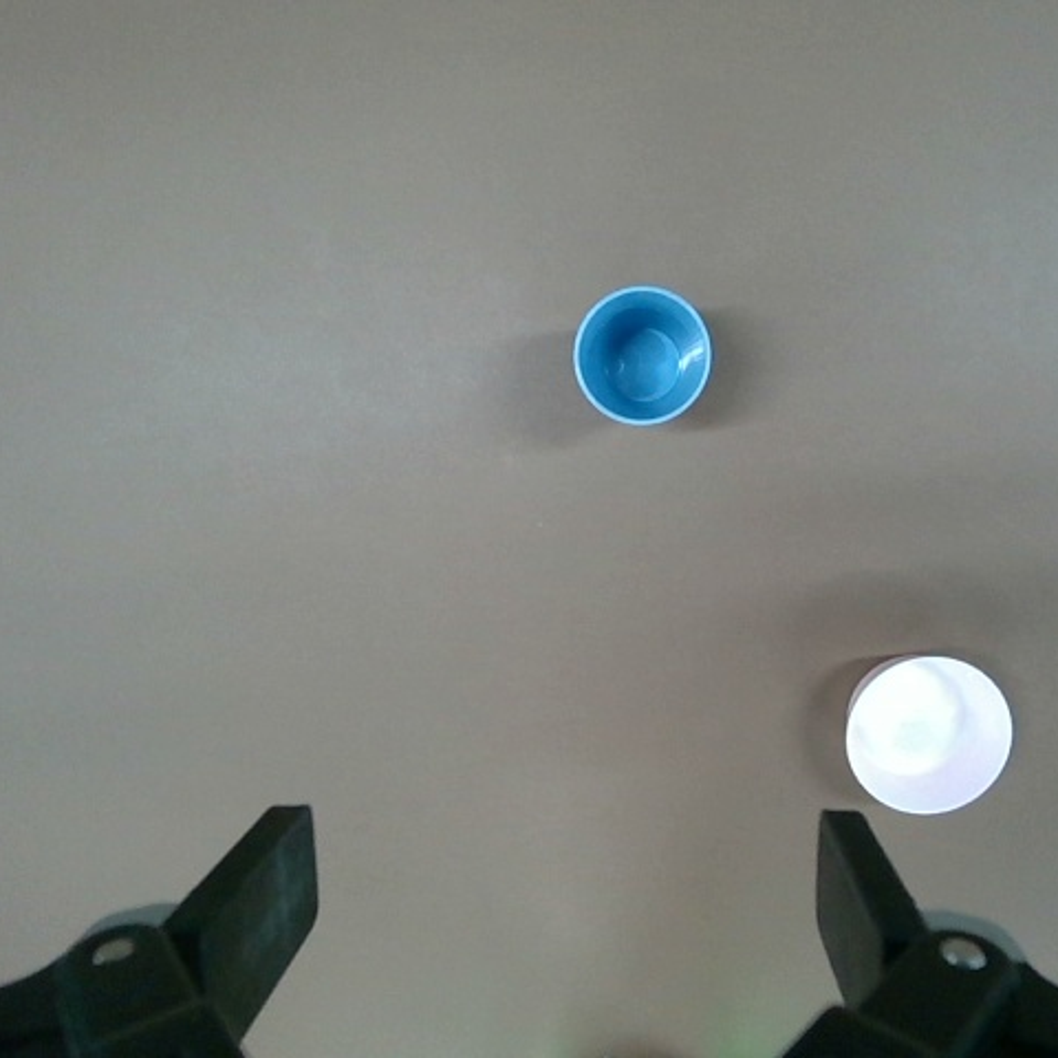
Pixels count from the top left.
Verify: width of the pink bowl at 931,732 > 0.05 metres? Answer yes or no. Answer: Yes
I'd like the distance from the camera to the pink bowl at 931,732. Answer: Approximately 64.0 centimetres
